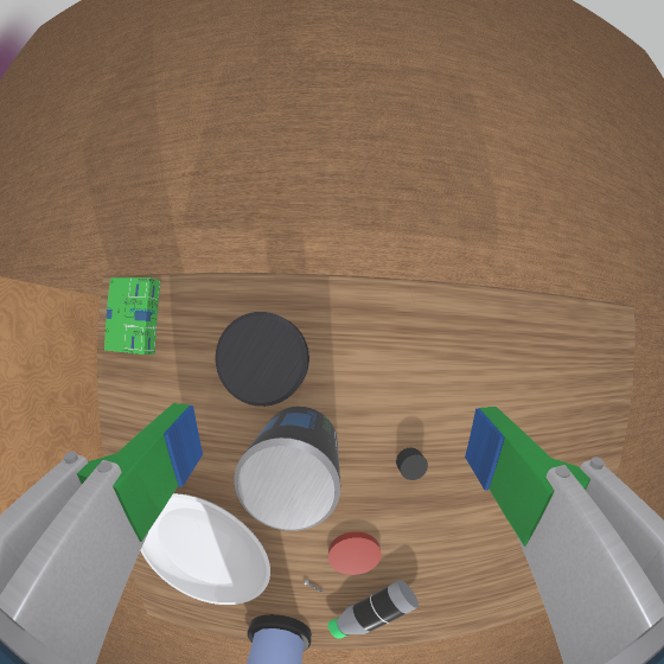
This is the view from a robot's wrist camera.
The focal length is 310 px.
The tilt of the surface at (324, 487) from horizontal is 0°.
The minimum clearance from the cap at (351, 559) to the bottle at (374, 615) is 1.5 inches.
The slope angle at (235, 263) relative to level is 0°.
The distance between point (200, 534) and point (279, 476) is 8.4 inches.
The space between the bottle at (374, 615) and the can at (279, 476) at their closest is 7.1 inches.
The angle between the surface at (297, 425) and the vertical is 0°.
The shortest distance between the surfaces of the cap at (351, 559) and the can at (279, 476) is 3.4 inches.
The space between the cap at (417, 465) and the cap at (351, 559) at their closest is 3.4 inches.
